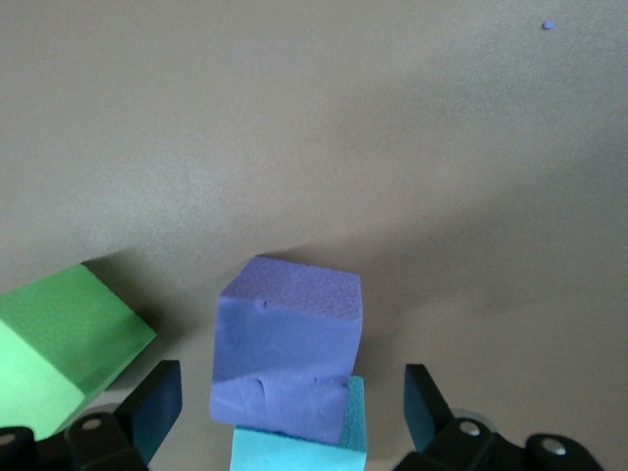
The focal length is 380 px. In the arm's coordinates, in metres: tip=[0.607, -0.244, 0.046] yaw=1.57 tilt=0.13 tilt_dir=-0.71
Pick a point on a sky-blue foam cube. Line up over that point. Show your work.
Sky-blue foam cube: pixel (300, 446)
Where the gripper would land: (293, 383)
Error right in the image ≈ 0.003 m
Error up in the image ≈ -0.027 m
Image right, in the arm's axes = (cos(yaw), sin(yaw)) = (cos(1.57), sin(1.57)) = (0.001, 1.000)
Image up, in the arm's axes = (-sin(yaw), cos(yaw)) = (-1.000, 0.001)
Move = error right × image right + error up × image up = 0.003 × (0.001, 1.000) + (-0.027) × (-1.000, 0.001) = (0.027, 0.003) m
Goal = tip + move = (0.607, -0.244) + (0.027, 0.003) = (0.634, -0.241) m
Length of the move = √(0.027² + 0.003²) = 0.027 m
Already lined up (within 0.02 m)? 0.027 ≥ 0.02, so no
